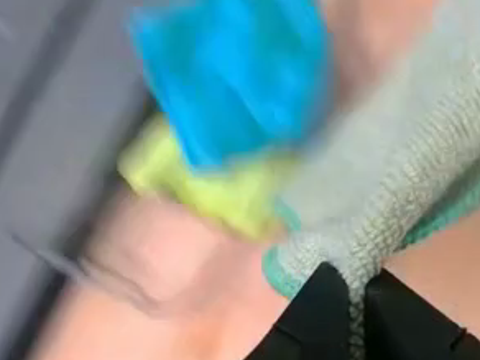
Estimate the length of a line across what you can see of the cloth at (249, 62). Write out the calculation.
Actual size: about 13.7 cm
Opposite edges: (154, 94), (329, 37)
Size in the image = sqrt((329 - 154)^2 + (94 - 37)^2) = 184 px
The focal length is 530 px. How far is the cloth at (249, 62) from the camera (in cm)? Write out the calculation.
Distance = focal length * actual size / size in the image = 530 * 13.7 / 184 = 39.5 cm
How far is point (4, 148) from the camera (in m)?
1.76
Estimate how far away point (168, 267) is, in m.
0.41
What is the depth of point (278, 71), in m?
0.36
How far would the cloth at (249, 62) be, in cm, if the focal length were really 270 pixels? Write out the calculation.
Distance = focal length * actual size / size in the image = 270 * 13.7 / 184 = 20.1 cm
